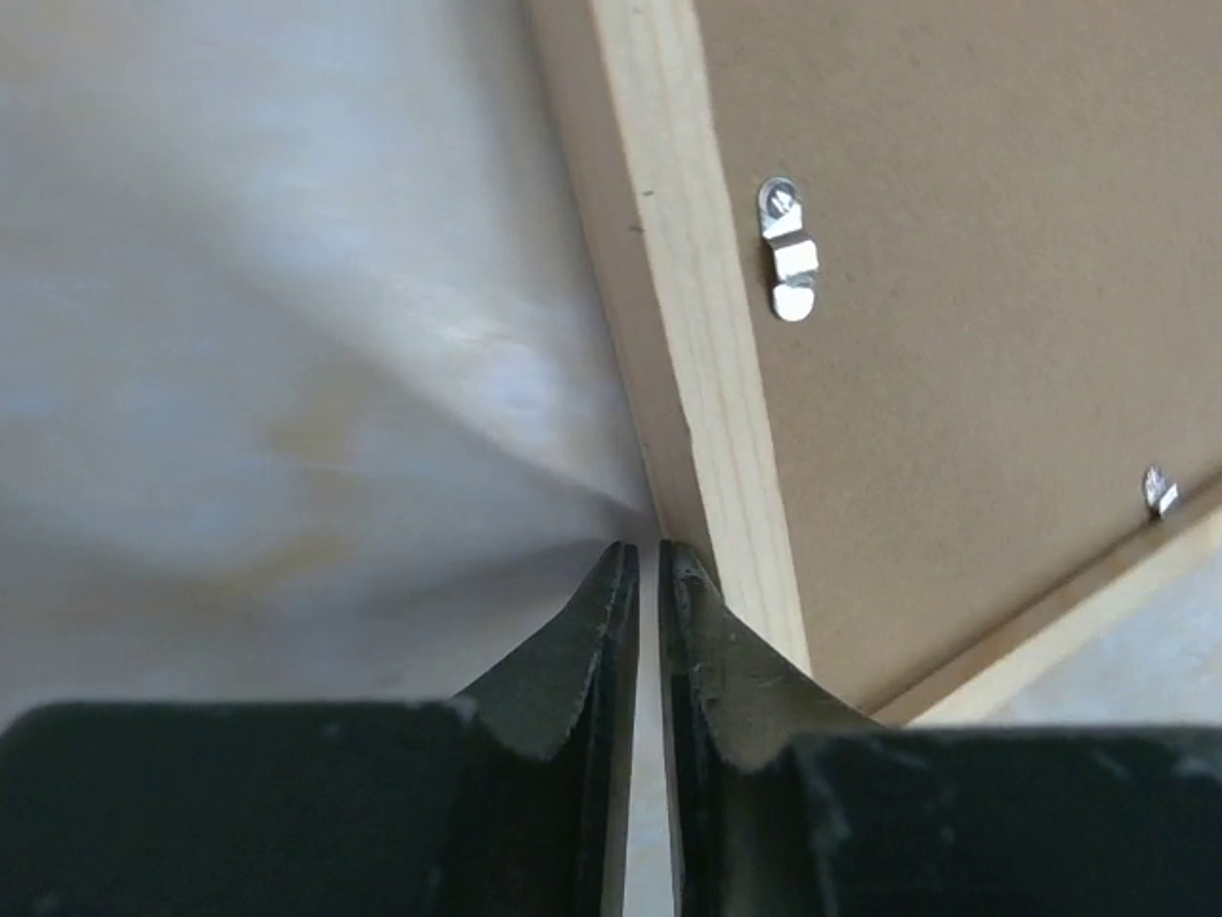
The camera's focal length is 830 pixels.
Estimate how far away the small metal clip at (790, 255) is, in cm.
14.4
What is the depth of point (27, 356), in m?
0.10
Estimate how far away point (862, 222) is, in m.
0.15
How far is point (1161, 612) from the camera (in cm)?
26.1
